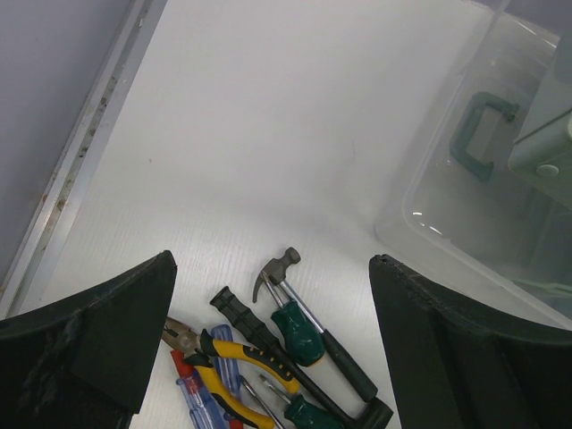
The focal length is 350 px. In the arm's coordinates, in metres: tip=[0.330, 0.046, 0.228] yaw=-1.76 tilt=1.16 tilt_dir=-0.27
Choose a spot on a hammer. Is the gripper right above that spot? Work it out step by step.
Hammer: at (284, 266)
Where the gripper would land: (243, 294)
Error right in the picture ≈ 0.040 m
Error up in the picture ≈ 0.027 m
Picture right, in the arm's axes = (cos(yaw), sin(yaw)) = (cos(-1.76), sin(-1.76)) = (-0.188, -0.982)
Picture up, in the arm's axes = (-sin(yaw), cos(yaw)) = (0.982, -0.188)
Move = error right · picture right + error up · picture up = 0.040 · (-0.188, -0.982) + 0.027 · (0.982, -0.188) = (0.019, -0.044) m
Goal = tip + move = (0.330, 0.046) + (0.019, -0.044) = (0.349, 0.002) m
Distance to move = √(0.019² + (-0.044)²) = 0.048 m
Lined up (within 0.02 m)? 0.048 ≥ 0.02, so no
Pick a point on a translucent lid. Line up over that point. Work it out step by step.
Translucent lid: at (487, 179)
Where the gripper would land: (243, 294)
Error right in the picture ≈ 0.294 m
Error up in the picture ≈ 0.141 m
Picture right, in the arm's axes = (cos(yaw), sin(yaw)) = (cos(-1.76), sin(-1.76)) = (-0.188, -0.982)
Picture up, in the arm's axes = (-sin(yaw), cos(yaw)) = (0.982, -0.188)
Move = error right · picture right + error up · picture up = 0.294 · (-0.188, -0.982) + 0.141 · (0.982, -0.188) = (0.083, -0.315) m
Goal = tip + move = (0.330, 0.046) + (0.083, -0.315) = (0.413, -0.269) m
Distance to move = √(0.083² + (-0.315)²) = 0.326 m
Lined up to begin with (within 0.02 m)? 0.326 ≥ 0.02, so no
